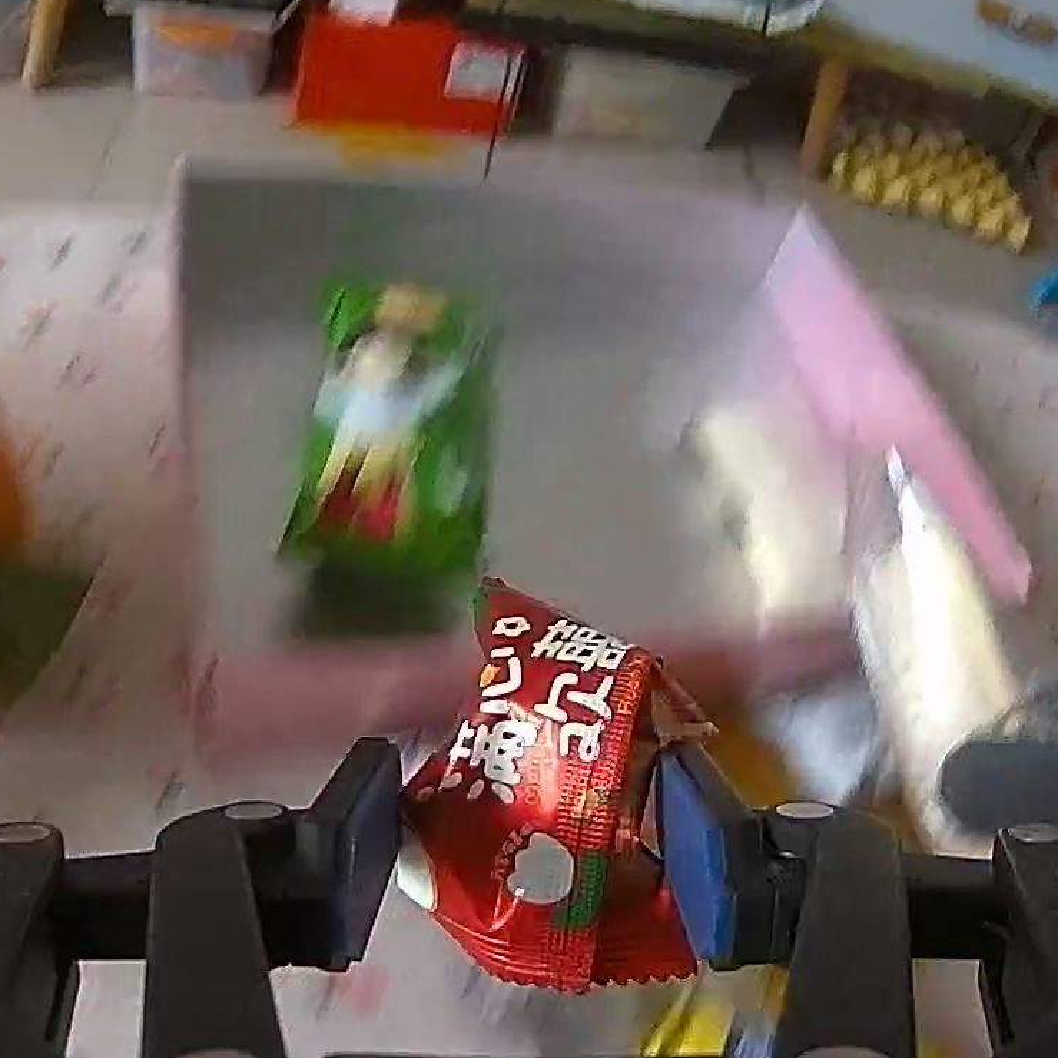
1. I'm about to grab the green packet located at (395, 445). How wide is it (mm)? Number only.
48
2. Let me know the depth of the red packet located at (547, 885). (in mm) Number only.
144
3. what is distance of the green packet located at (395, 445) to the camera
(in mm) Number only.
275
4. how far is the green packet located at (395, 445) from the red packet located at (547, 885) in real life
(in mm) Number only.
153
